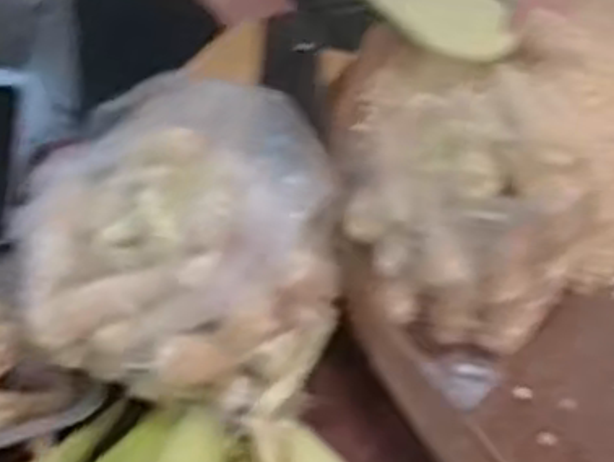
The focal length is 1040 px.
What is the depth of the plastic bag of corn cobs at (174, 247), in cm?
87.7
